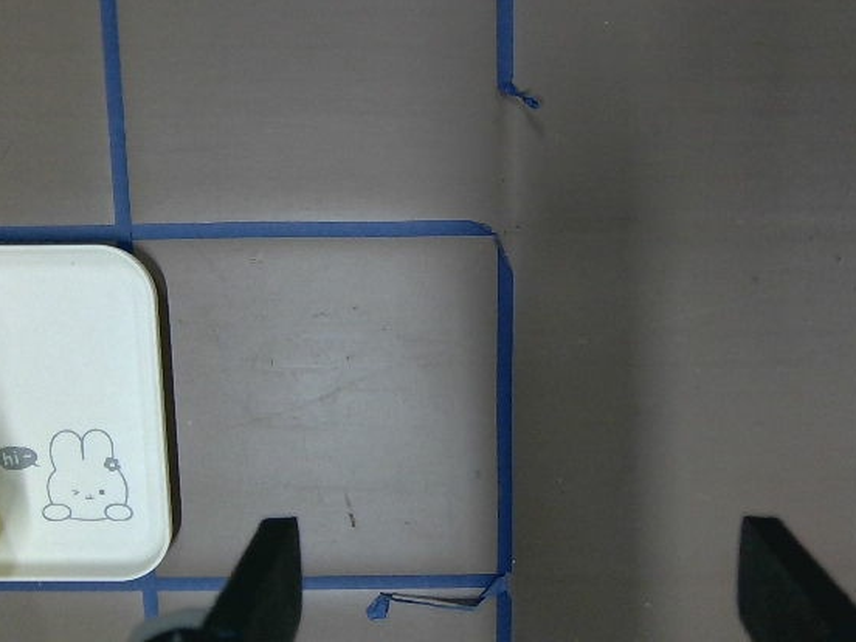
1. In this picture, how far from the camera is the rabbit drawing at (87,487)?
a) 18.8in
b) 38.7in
a
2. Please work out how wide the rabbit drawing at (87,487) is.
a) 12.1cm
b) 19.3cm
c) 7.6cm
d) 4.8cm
d
